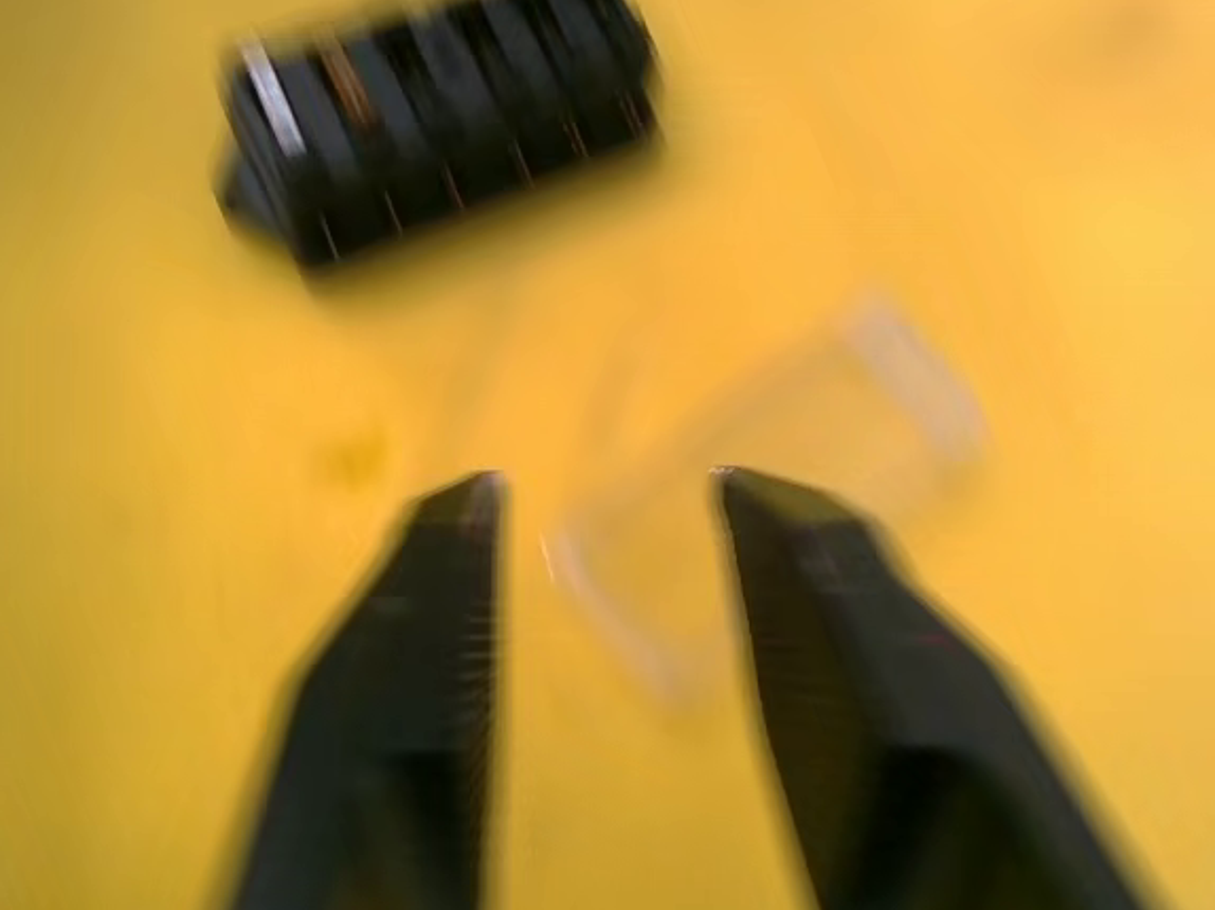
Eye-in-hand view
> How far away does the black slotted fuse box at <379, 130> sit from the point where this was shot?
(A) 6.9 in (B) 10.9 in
A
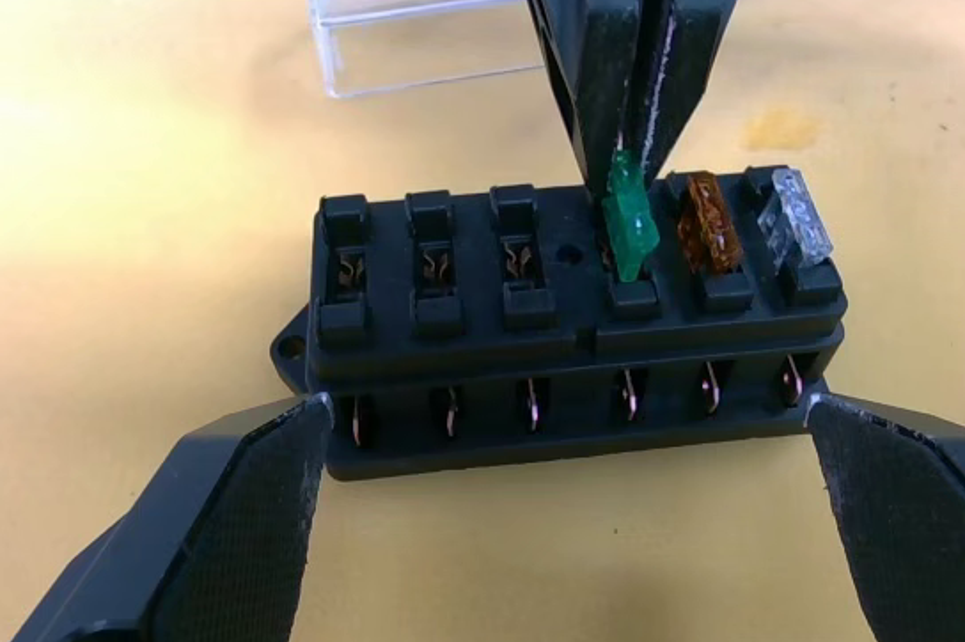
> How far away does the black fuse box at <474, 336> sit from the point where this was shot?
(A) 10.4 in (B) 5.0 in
B
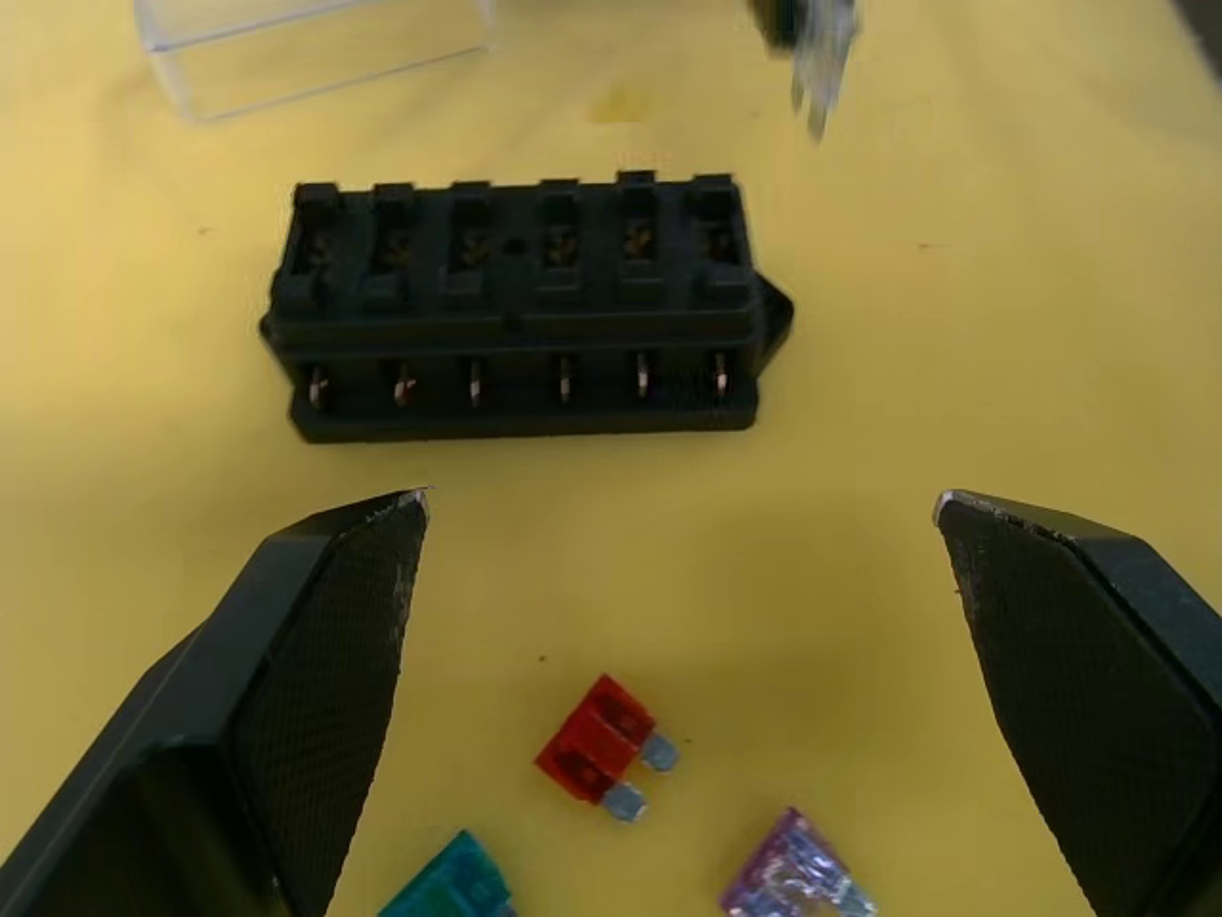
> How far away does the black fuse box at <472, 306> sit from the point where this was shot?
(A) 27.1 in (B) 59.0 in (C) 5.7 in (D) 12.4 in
C
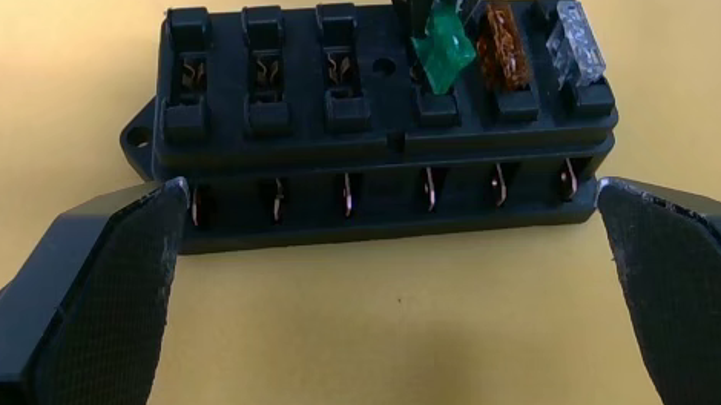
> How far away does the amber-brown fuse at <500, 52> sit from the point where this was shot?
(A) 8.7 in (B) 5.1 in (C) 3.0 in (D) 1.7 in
B
